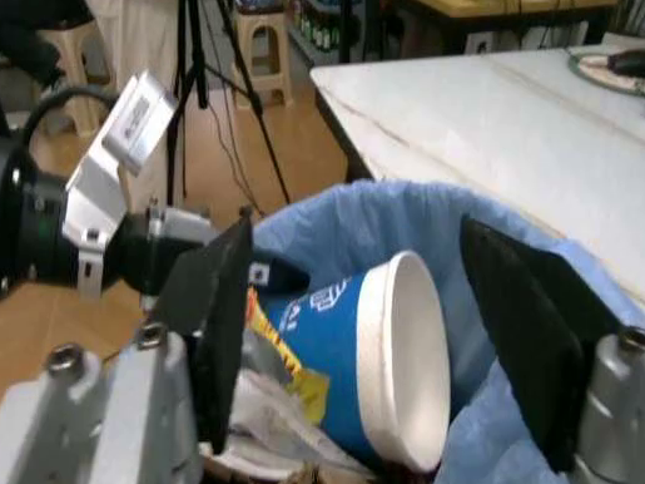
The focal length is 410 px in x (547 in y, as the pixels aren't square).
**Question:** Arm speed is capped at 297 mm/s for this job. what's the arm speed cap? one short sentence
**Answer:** The arm speed is capped at 297 mm/s.

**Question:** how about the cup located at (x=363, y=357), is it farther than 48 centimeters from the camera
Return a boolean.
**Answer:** False

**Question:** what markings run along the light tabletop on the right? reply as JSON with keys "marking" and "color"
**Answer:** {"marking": "veins", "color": "tan"}

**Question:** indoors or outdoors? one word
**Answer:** Indoors

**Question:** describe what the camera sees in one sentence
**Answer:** A gripper's two black fingers are over a blue-lined bin holding a blue and white paper cup and some wrappers, with a white tabletop and a tripod nearby.

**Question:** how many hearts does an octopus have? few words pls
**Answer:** Three hearts

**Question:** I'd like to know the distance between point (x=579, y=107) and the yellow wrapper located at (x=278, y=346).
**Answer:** 73.9 centimeters

